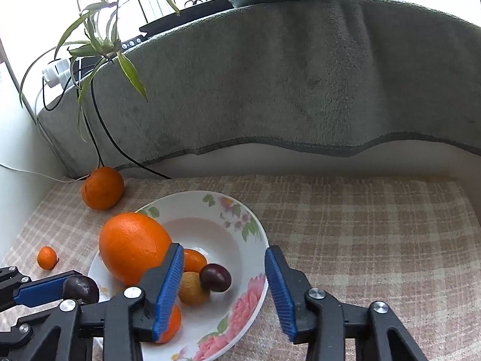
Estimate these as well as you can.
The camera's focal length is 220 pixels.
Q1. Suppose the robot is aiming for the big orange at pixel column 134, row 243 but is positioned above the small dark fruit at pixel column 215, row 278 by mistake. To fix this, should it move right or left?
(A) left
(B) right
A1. A

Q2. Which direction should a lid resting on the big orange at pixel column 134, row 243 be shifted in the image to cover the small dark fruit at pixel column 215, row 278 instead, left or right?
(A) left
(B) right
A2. B

